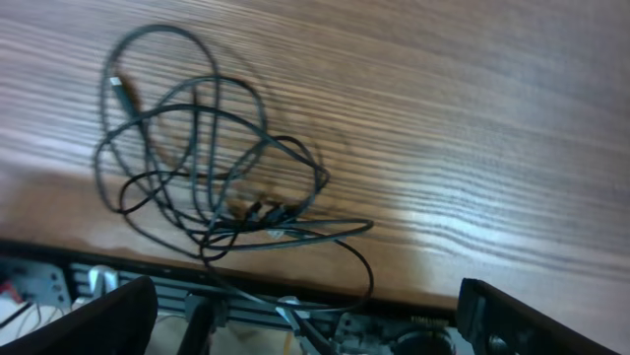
> camera to the spot at 185,60 distance pls
(A) 24.6 centimetres
(B) 43.0 centimetres
A
> Need the closer of the spot at 313,147 and the spot at 355,242 to the camera.
(A) the spot at 355,242
(B) the spot at 313,147
B
> What's the length of the vector from the spot at 312,270 to the spot at 185,60?
(A) 15.5 centimetres
(B) 24.2 centimetres
B
> Checking: how far is the spot at 355,242 from the spot at 466,124?
(A) 15.3 centimetres
(B) 30.8 centimetres
A
> What distance separates the spot at 312,270 from the camera?
(A) 64.5 centimetres
(B) 35.2 centimetres
B
> I'd like the distance from the camera to the spot at 122,269.
(A) 7.5 centimetres
(B) 34.6 centimetres
(C) 3.5 centimetres
(D) 16.1 centimetres
B
> In this image, which is closer: the spot at 434,247 or the spot at 466,124?
(A) the spot at 434,247
(B) the spot at 466,124
B
